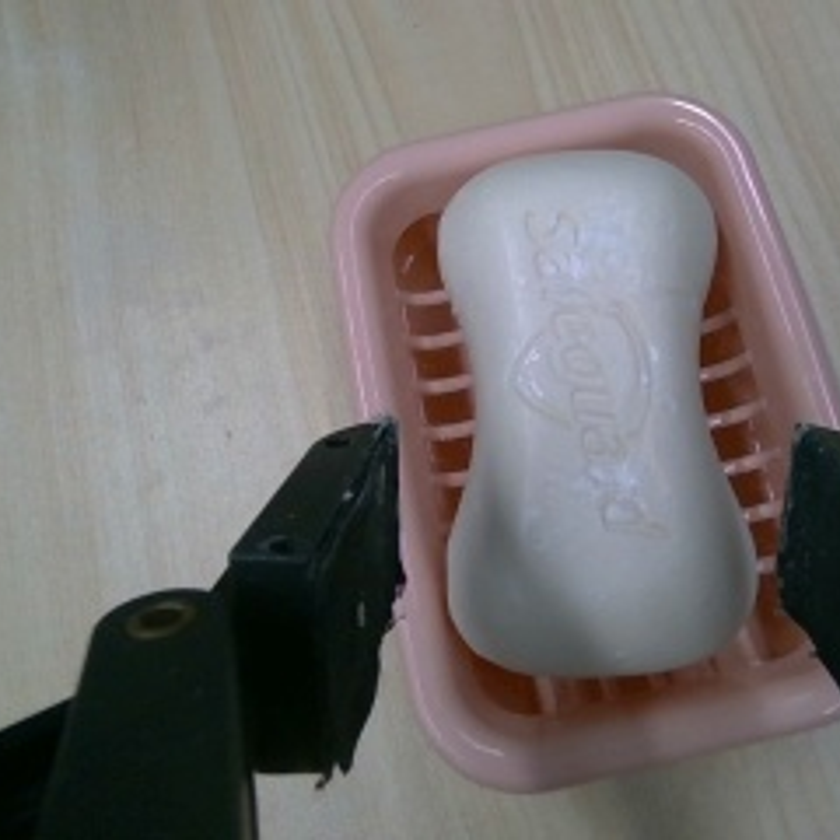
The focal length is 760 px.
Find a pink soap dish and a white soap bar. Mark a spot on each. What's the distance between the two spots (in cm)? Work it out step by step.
Pink soap dish: at (530, 733), depth ≈ 12.7 cm
White soap bar: at (596, 551), depth ≈ 11.6 cm
Offset across the image ≈ 3.4 cm
Depth offset = 12.7 − 11.6 = 1.1 cm
Straight-line distance = √(offset across the image² + depth offset²) = √(3.4² + 1.1²) = 3.6 cm
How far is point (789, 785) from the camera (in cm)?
15.2
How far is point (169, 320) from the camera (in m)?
0.18
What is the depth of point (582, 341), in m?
0.12
